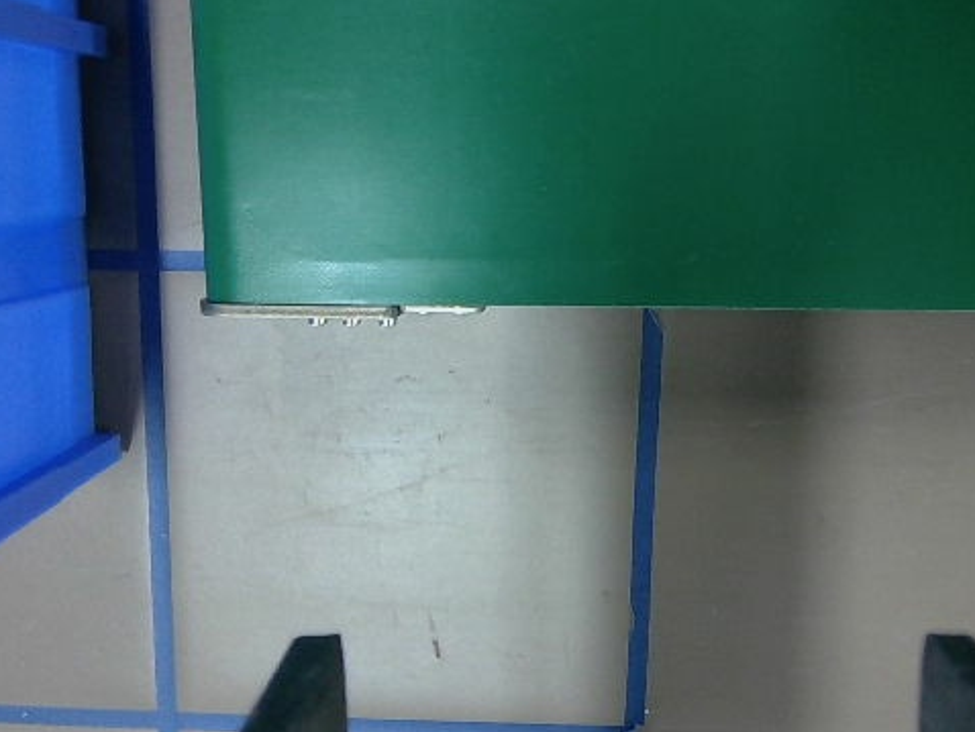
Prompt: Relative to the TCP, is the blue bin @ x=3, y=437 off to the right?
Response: No.

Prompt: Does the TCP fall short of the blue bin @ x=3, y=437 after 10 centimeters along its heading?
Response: Yes.

